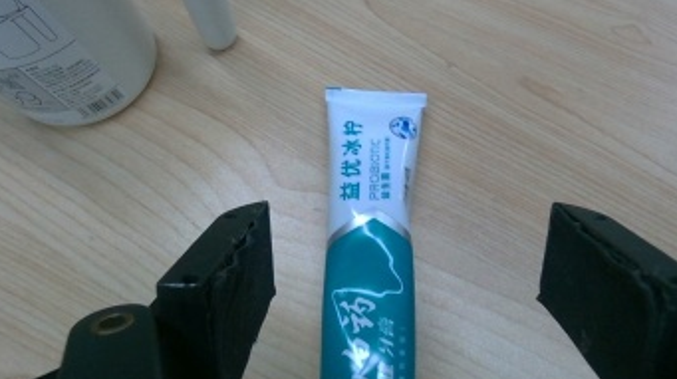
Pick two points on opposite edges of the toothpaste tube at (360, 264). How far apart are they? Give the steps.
Real span ≈ 3.2 cm
Edge pixels: (326, 264), (412, 266)
Span in pixels = sqrt((412 - 326)^2 + (266 - 264)^2) = 86 px
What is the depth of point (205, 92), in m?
0.20
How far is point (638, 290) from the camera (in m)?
0.07
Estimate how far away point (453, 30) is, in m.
0.22
